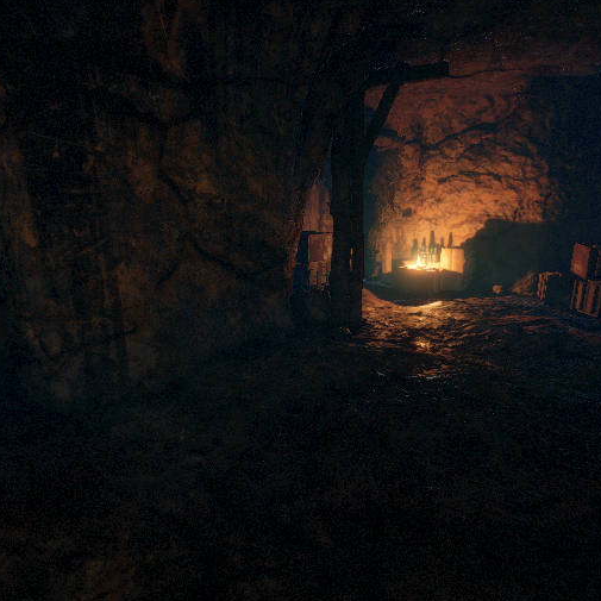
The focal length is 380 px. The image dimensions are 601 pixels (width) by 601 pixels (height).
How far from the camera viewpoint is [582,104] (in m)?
8.37

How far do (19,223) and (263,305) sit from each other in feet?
12.4

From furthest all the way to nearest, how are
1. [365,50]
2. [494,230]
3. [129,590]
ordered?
[494,230] → [365,50] → [129,590]

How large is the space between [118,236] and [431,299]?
7518 mm

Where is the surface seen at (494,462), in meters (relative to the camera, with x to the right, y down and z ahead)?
(1.66, 1.39, 3.37)

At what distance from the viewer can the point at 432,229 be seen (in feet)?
36.1

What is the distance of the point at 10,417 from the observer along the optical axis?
4.12 m

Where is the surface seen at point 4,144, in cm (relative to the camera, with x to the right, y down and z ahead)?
(-295, -155, 362)

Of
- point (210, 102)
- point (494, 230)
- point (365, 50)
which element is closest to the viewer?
point (210, 102)

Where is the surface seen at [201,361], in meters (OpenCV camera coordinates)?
(-1.38, 0.85, 5.22)

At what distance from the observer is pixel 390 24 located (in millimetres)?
5274

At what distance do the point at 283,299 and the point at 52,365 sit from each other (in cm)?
384

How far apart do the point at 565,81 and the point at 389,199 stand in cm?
417

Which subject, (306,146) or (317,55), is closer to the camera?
(317,55)

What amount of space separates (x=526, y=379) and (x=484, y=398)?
1185 mm

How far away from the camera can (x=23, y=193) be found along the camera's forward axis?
3.63 m

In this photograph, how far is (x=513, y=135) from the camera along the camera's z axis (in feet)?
29.4

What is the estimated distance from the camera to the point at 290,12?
4.62m

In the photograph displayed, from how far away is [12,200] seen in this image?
3.77 meters

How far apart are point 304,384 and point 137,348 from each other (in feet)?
6.77

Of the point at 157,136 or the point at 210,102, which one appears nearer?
the point at 157,136

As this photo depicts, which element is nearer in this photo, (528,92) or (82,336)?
(82,336)

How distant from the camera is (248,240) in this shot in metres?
5.81
